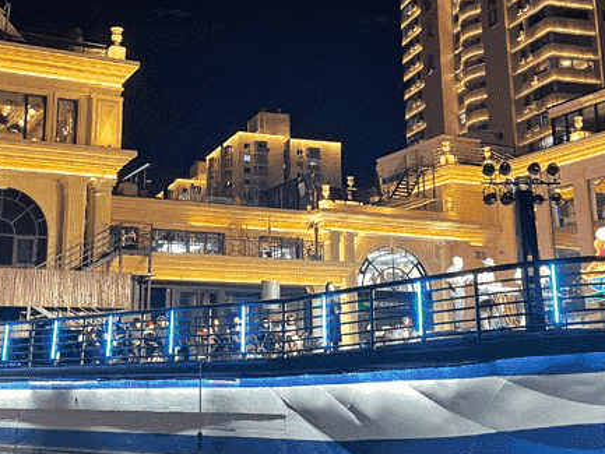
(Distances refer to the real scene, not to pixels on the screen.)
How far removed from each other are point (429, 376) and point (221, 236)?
2779cm

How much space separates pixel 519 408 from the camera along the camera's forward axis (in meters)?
13.1

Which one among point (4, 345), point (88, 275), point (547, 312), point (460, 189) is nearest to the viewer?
point (547, 312)

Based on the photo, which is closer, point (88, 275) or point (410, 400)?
point (410, 400)

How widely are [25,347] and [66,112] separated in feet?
47.7

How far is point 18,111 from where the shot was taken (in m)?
31.5

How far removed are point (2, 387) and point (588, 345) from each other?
13.1 meters

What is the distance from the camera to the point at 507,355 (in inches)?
499

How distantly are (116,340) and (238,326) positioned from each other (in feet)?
10.7

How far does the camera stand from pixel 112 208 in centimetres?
3788

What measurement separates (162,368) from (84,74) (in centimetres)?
1892

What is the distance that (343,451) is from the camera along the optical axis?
1452 centimetres

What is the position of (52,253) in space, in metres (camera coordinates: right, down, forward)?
(-9.02, 0.94, 30.85)

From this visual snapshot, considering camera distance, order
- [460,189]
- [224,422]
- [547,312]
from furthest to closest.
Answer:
[460,189] → [224,422] → [547,312]

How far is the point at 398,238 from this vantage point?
43.5 m

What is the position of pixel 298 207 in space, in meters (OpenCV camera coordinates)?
(-0.24, -1.07, 45.67)

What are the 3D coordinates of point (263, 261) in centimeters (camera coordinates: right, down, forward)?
(-172, 148, 3761)

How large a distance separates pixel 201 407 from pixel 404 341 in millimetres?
4289

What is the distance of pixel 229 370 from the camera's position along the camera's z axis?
50.2ft

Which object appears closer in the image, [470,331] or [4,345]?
[470,331]

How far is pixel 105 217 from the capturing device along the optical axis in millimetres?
31963

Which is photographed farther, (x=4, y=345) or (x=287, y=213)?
(x=287, y=213)

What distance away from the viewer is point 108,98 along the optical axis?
107 ft
